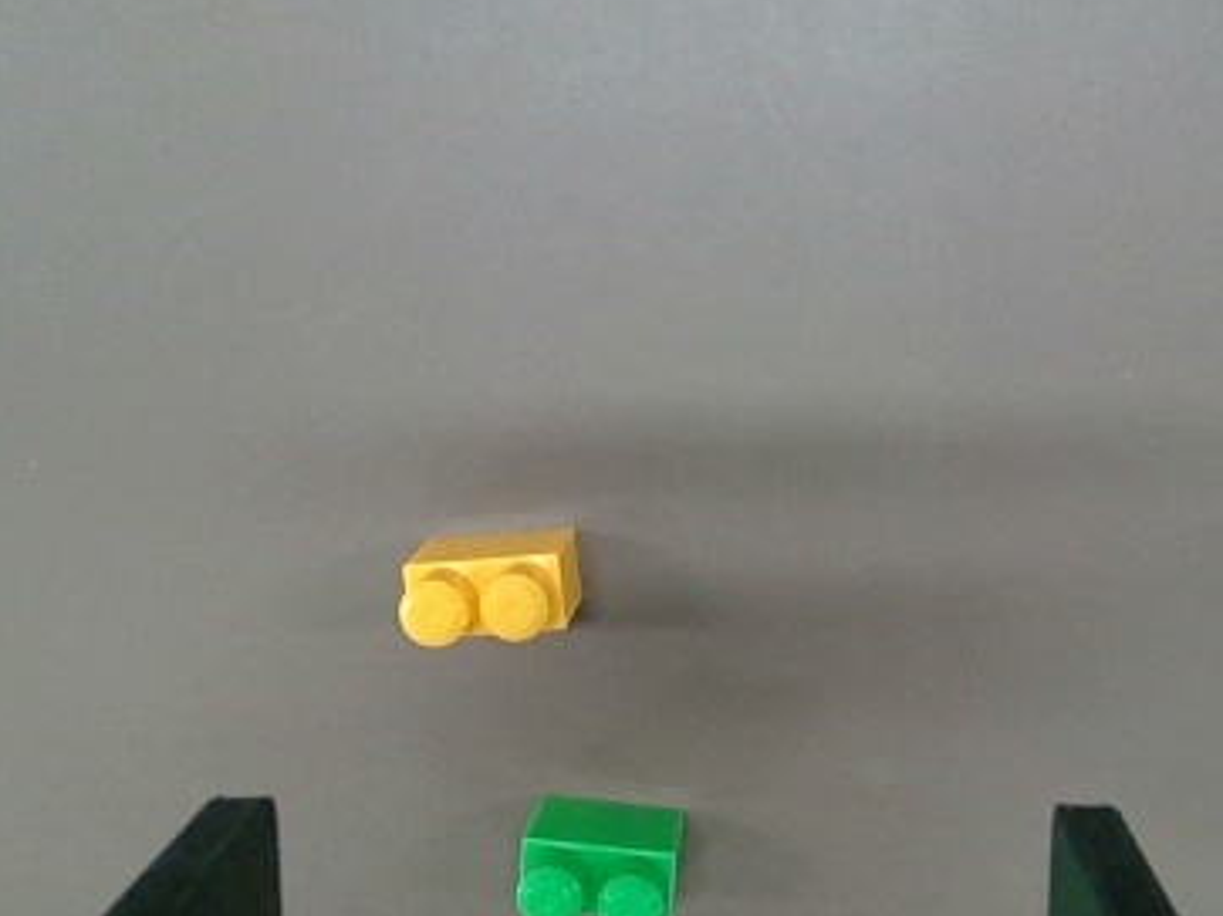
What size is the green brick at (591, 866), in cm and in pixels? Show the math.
Physical size: about 6.4 cm
Edge pixels: (520, 857), (678, 877)
Size in the image = sqrt((678 - 520)^2 + (877 - 857)^2) = 159 px
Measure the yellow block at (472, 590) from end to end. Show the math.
Physical size: about 6.8 cm
Edge pixels: (405, 596), (580, 581)
Size in the image = sqrt((580 - 405)^2 + (596 - 581)^2) = 176 px
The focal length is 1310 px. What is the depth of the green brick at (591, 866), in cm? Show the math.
Depth = focal length * physical size / size in the image = 1310 * 6.4 / 159 = 52.7 cm
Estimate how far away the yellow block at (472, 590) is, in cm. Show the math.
Depth = focal length * physical size / size in the image = 1310 * 6.8 / 176 = 50.6 cm
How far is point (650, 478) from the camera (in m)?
0.542
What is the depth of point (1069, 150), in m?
0.519
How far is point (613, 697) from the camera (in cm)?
55.6
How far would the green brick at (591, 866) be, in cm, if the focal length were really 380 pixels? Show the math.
Depth = focal length * physical size / size in the image = 380 * 6.4 / 159 = 15.3 cm
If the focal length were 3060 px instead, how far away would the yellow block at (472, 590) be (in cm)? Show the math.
Depth = focal length * physical size / size in the image = 3060 * 6.8 / 176 = 118.2 cm
